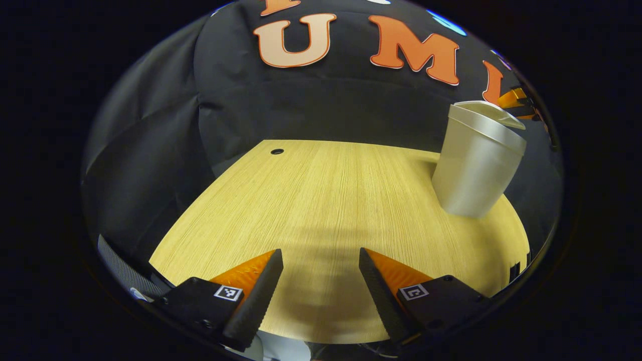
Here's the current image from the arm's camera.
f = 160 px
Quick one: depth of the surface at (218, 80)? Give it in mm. About 433 mm.
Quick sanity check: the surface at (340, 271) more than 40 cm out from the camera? No.
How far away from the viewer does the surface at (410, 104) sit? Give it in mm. The camera is 458 mm from the surface at (410, 104).
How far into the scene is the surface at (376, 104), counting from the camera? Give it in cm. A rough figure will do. That's 49 cm.
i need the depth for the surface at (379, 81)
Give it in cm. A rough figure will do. Approximately 42 cm.
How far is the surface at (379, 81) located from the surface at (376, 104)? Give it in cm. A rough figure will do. About 10 cm, straight-line.
